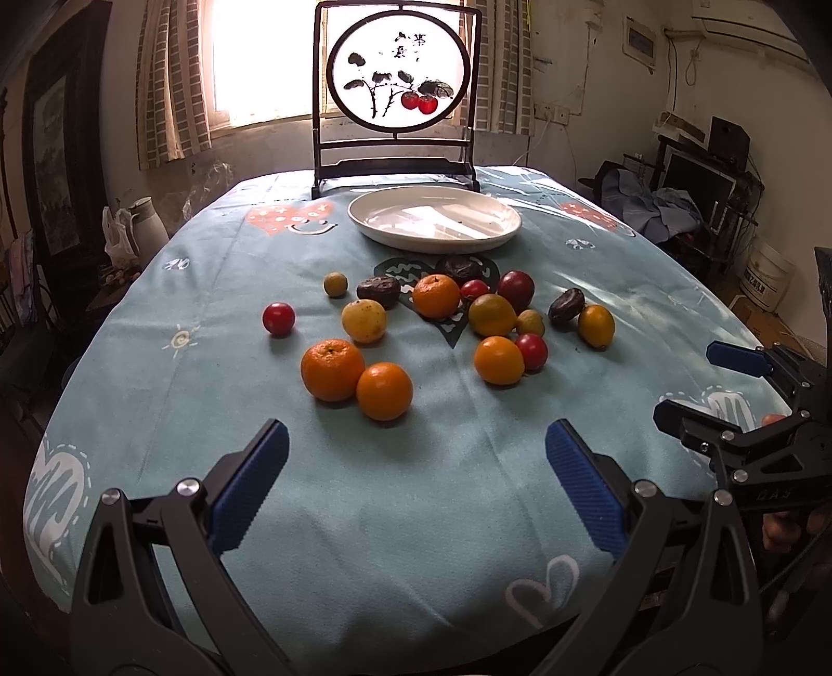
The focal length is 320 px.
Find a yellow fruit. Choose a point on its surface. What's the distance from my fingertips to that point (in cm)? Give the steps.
Where the fingertips would meet: at (415, 412), depth ~ 13.1 cm
Yellow fruit: at (362, 320), depth ~ 25.5 cm
Forward = object depth - fingertip depth = 25.5 - 13.1 = 12.4 cm
Right of the fingertips ~ -4.3 cm
Down from the fingertips ~ -4.2 cm
Distance = sqrt(forward**2 + right**2 + down**2) = sqrt(12.4**2 + (-4.3)**2 + (-4.2)**2) = 13.8 cm
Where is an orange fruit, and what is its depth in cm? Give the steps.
Pixel: (330, 364)
Opposite edges: (319, 398), (342, 339)
Apparent span = sqrt((342 - 319)**2 + (398 - 339)**2) = 63 px
True span ~ 4.4 cm
Depth = focal length * true span / apparent span = 320 * 4.4 / 63 = 22.3 cm
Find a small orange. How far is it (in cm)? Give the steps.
Pixel: (437, 297)
Opposite edges: (412, 294), (460, 298)
Apparent span = sqrt((460 - 412)**2 + (298 - 294)**2) = 48 px
True span ~ 4.5 cm
Depth = focal length * true span / apparent span = 320 * 4.5 / 48 = 30.0 cm
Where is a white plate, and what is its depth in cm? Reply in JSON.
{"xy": [423, 219], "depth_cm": 48.1}
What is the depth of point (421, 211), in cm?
51.1
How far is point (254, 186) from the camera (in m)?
0.675
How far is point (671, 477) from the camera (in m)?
0.150
